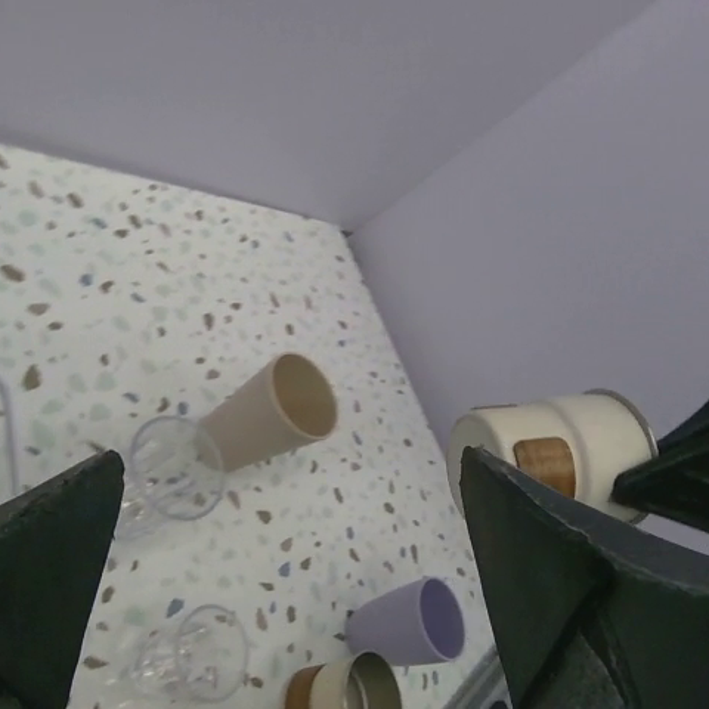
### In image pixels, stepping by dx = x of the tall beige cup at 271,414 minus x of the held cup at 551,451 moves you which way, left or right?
Left

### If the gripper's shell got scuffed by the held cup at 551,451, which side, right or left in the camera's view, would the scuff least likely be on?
Left

